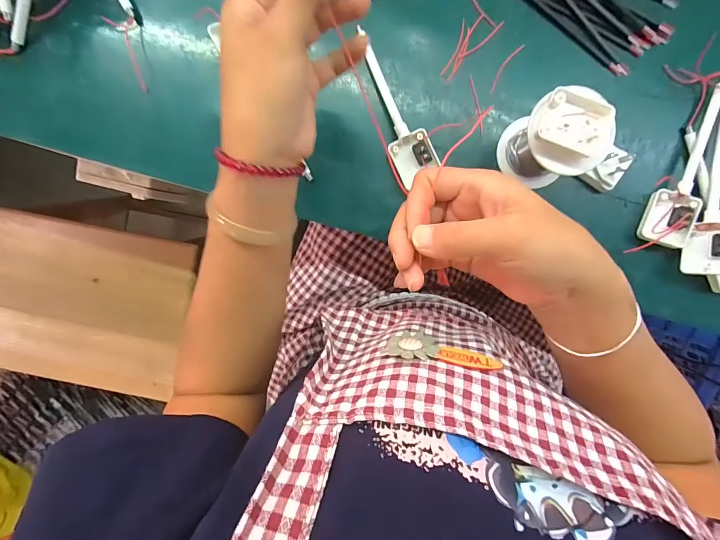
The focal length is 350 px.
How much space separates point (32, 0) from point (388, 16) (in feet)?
1.038

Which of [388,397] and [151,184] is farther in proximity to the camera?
[151,184]

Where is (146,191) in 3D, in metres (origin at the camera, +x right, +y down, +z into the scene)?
(-0.236, -0.086, 0.388)

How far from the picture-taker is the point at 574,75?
1.088 feet

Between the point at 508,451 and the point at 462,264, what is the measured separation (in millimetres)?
123

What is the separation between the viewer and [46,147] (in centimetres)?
33.8

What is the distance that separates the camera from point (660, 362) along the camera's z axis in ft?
0.818

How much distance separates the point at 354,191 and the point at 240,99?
5.96 inches

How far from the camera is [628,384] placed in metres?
0.248

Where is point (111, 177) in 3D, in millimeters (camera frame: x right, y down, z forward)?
(-270, -101, 381)

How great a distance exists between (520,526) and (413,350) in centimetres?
9.7

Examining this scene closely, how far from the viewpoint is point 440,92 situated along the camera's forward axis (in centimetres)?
33.0

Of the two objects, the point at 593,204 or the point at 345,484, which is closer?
the point at 345,484

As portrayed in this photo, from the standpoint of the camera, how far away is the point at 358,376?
0.697 feet

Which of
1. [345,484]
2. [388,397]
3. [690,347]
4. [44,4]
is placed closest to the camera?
[345,484]

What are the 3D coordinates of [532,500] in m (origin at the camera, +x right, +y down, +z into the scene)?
(0.080, 0.107, 0.162)

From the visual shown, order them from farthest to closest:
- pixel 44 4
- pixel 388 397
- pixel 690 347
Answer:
pixel 690 347 > pixel 44 4 > pixel 388 397

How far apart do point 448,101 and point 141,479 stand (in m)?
0.376

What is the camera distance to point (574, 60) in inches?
12.98

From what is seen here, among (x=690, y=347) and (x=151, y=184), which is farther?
(x=690, y=347)

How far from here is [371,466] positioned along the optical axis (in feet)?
0.529

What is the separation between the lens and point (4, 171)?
1012 mm

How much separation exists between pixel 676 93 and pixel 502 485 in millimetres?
388
